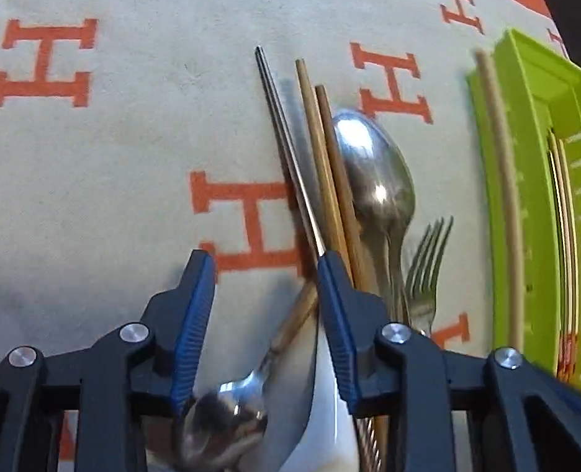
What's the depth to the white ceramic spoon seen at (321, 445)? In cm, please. 14cm
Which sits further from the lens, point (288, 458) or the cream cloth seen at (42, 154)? point (288, 458)
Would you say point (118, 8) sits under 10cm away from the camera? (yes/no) no
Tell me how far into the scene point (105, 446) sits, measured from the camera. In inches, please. 2in
